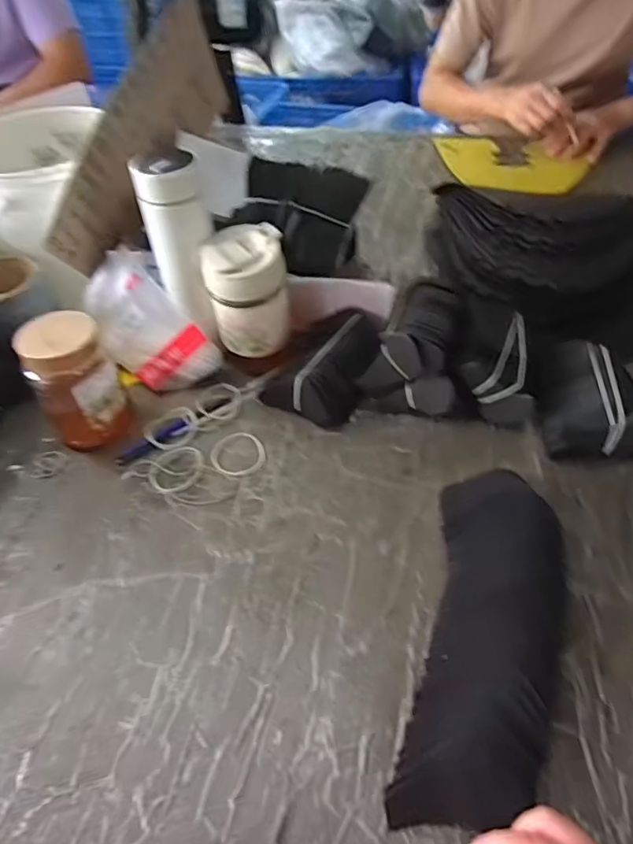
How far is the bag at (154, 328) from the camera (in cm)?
60.8
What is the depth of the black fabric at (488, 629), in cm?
40.3
